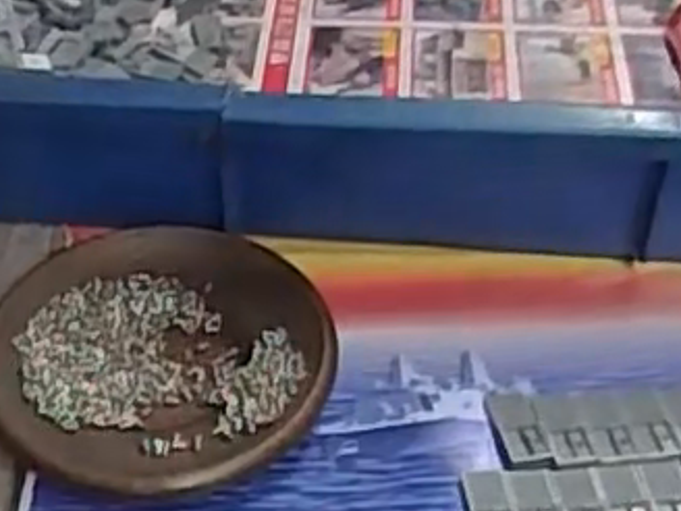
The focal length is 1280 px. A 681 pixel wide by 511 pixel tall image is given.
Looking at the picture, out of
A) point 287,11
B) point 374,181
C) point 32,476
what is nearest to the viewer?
point 32,476

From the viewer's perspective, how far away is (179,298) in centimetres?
44.7

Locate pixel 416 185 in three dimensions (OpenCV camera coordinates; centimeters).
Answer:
(2.6, -2.4, 44.8)

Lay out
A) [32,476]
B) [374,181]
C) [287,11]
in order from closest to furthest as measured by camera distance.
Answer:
[32,476]
[374,181]
[287,11]

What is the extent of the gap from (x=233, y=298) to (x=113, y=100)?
3.21 inches

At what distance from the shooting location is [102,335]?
1.417ft

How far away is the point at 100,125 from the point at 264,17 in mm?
176

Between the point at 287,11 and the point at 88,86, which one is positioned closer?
the point at 88,86

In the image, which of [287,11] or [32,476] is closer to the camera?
[32,476]

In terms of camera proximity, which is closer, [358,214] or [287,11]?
[358,214]

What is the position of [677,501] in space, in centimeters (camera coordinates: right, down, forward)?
(10.0, 7.3, 39.9)

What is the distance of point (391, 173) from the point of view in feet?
1.45

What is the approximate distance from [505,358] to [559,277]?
44mm

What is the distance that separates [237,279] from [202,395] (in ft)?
0.17

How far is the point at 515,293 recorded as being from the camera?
0.46 m

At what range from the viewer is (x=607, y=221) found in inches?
18.07

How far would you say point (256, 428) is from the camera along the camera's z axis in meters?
0.41

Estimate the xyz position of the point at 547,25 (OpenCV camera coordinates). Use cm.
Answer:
(9.2, -10.3, 57.9)

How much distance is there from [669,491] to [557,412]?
0.04 meters

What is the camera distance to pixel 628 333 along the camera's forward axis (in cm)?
44.7

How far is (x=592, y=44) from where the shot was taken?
0.57 metres

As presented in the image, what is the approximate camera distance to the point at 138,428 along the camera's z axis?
40.7cm
